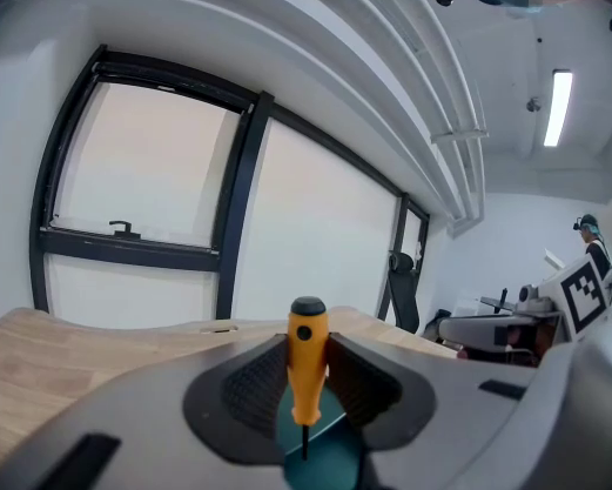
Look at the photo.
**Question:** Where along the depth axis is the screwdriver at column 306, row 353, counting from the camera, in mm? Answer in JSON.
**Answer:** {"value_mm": 100}

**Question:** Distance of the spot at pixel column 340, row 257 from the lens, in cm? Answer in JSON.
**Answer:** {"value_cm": 127.3}

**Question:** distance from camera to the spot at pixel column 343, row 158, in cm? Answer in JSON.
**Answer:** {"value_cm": 117.4}

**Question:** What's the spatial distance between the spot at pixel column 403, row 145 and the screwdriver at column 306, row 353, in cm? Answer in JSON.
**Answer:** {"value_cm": 149.0}

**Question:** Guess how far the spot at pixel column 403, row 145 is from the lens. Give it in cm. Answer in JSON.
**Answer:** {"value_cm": 112.4}

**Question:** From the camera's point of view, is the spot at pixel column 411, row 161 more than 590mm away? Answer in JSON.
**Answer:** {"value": true}

